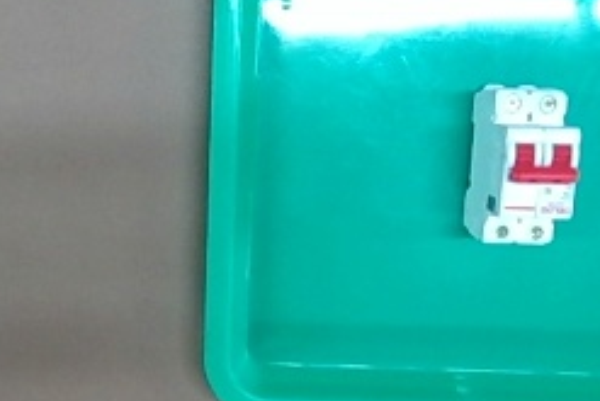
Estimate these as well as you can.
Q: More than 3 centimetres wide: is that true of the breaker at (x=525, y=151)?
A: yes
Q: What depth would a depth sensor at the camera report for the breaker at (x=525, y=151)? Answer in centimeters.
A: approximately 45 centimetres
